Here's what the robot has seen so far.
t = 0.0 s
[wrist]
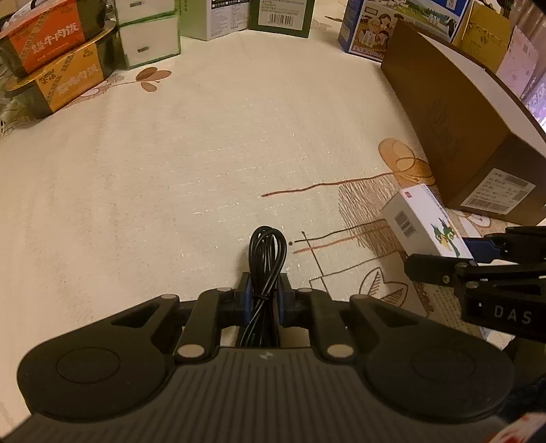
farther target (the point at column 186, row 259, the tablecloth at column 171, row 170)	The tablecloth at column 171, row 170.
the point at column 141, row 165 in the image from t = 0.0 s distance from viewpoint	22.0 centimetres.
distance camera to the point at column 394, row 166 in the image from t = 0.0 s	25.2 centimetres.
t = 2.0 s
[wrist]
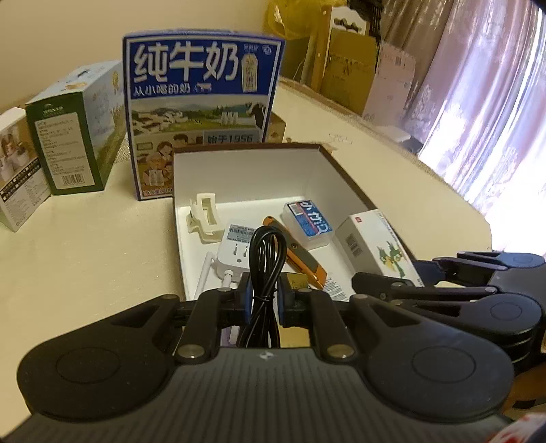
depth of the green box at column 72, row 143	33.1 centimetres.
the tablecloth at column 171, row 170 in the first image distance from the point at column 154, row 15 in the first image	28.1 centimetres.
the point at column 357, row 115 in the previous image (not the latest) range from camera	29.5 centimetres.
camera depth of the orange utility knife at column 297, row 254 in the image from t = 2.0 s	36.1 centimetres.
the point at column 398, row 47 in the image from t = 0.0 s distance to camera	32.5 centimetres.
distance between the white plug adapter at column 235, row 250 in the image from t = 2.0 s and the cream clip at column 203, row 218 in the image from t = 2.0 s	8.1 centimetres.
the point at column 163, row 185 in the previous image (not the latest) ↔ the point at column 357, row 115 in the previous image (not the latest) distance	24.7 centimetres.
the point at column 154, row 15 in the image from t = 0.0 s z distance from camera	27.0 centimetres.
